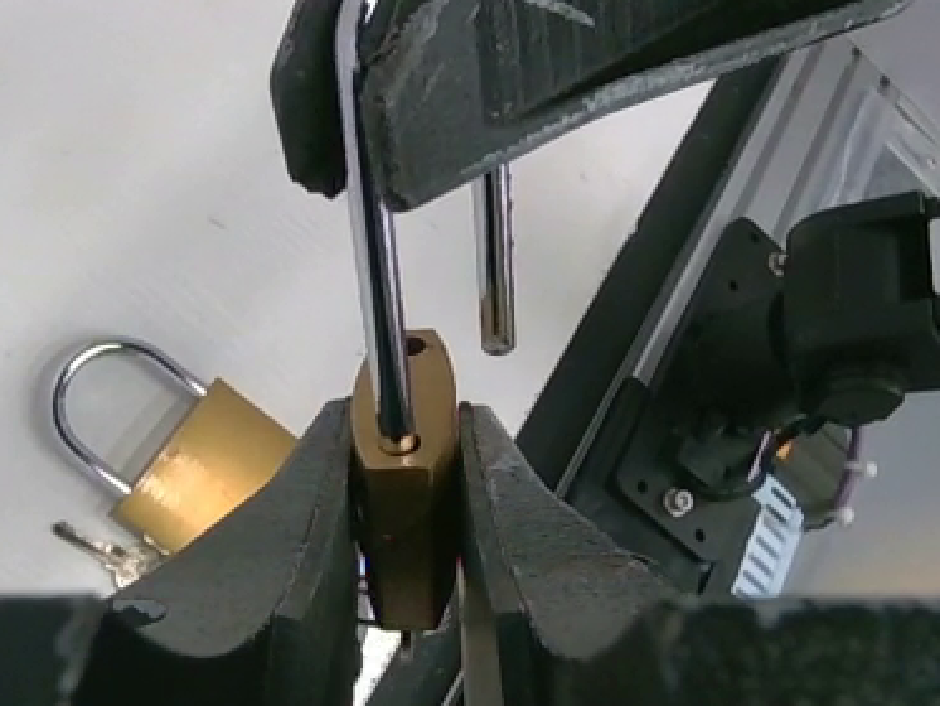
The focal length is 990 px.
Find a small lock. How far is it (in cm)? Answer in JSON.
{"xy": [228, 445], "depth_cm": 38.3}
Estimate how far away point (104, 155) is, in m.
0.41
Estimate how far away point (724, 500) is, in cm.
49.7
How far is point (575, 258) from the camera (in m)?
0.52
